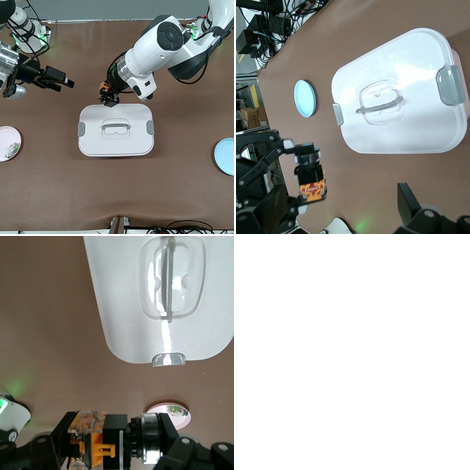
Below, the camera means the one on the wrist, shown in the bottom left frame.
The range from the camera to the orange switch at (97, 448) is 127 mm.
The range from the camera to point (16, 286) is 466 mm.
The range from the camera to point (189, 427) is 778 mm.
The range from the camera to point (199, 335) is 329 mm.
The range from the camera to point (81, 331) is 527 mm.
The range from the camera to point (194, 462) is 100 mm.
